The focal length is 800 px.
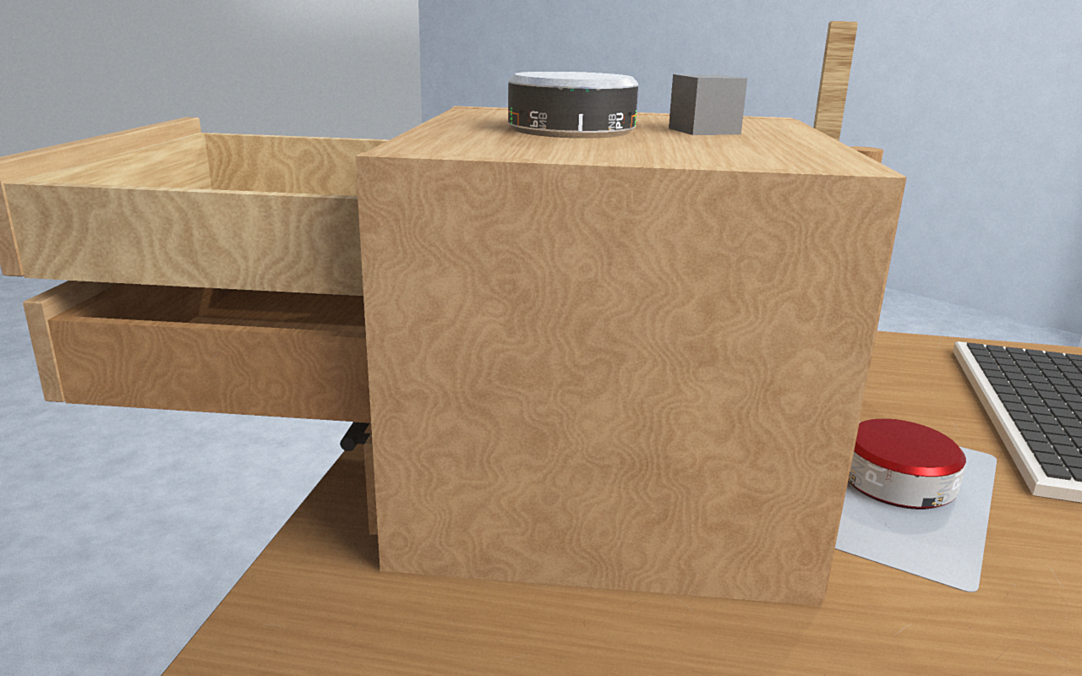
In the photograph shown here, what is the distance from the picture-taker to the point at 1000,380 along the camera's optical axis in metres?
0.767

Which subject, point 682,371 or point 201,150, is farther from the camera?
point 201,150

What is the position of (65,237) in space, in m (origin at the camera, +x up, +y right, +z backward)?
(0.058, -0.275, -0.462)

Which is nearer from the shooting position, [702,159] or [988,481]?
[702,159]

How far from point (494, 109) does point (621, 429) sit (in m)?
0.317

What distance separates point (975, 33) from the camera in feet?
10.352

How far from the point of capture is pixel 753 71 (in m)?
3.871

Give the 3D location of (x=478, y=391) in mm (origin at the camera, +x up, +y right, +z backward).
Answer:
(-30, -36, -452)

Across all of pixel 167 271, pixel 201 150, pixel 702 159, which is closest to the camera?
pixel 702 159

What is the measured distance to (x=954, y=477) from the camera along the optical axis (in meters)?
0.577

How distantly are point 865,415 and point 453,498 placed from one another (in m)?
0.429

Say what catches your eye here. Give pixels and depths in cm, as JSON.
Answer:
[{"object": "can", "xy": [572, 104], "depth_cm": 48.6}]

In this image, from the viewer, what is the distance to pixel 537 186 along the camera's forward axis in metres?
0.406

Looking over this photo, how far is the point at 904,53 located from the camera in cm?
335.9

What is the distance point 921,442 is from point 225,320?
551 millimetres

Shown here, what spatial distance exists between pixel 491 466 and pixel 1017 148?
3.390 m

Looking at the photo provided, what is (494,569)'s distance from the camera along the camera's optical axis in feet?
1.628

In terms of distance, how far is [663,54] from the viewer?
4213 mm
